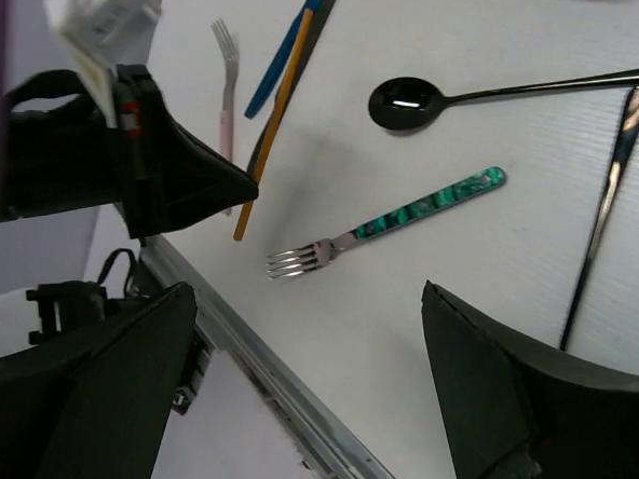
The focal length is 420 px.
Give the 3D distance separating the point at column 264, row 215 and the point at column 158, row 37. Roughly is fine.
391 mm.
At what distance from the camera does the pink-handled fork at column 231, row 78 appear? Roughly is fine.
483 mm.
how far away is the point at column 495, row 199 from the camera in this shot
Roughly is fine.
266 mm.
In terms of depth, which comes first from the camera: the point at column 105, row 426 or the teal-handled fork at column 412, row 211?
The point at column 105, row 426.
